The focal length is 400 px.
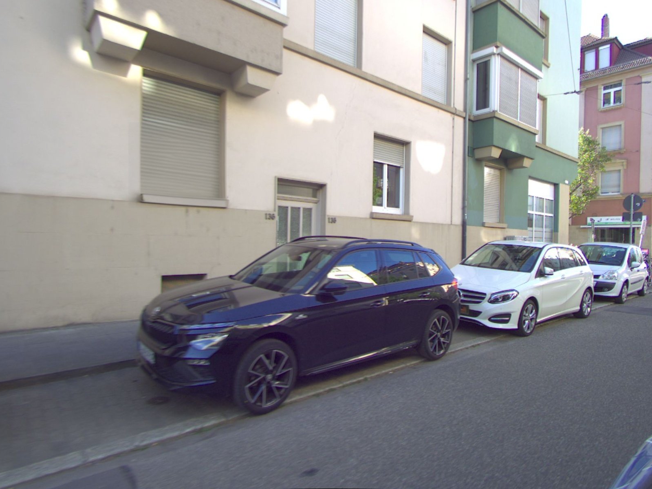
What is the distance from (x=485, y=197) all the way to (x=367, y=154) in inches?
238

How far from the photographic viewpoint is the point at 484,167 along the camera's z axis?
13369 millimetres

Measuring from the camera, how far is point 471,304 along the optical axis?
6.72 meters

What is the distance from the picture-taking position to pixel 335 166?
925 cm

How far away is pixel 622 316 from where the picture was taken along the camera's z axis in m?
8.33

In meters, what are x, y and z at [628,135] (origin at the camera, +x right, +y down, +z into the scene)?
(22.60, -7.84, 29.69)

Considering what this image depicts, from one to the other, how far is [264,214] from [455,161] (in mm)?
6973

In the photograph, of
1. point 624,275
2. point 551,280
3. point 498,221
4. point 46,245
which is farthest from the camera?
point 498,221

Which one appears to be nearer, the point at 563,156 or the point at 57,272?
the point at 57,272

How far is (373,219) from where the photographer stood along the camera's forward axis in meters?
10.0

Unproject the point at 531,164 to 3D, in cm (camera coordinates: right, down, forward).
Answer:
(807, -303, 1563)

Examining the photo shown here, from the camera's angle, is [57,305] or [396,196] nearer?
[57,305]

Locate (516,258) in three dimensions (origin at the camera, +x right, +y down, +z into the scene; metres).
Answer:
(4.23, 0.28, 8.86)

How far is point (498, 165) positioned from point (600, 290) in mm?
5506

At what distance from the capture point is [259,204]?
803cm

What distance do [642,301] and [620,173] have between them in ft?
82.4

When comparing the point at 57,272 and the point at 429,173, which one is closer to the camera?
the point at 57,272

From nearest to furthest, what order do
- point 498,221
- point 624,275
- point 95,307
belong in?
1. point 95,307
2. point 624,275
3. point 498,221

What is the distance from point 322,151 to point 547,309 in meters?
5.44

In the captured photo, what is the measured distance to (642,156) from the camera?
29056 mm

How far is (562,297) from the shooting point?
24.9ft

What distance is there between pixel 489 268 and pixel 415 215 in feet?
13.3

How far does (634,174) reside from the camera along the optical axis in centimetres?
2941
